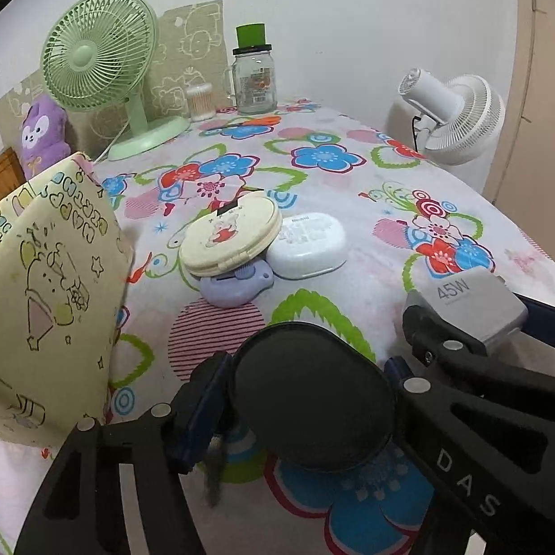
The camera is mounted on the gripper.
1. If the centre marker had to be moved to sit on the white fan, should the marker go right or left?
right
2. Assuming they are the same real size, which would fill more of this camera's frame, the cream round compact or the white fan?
the cream round compact
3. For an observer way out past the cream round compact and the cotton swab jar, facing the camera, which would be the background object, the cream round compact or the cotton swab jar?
the cream round compact
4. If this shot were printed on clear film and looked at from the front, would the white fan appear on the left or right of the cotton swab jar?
right
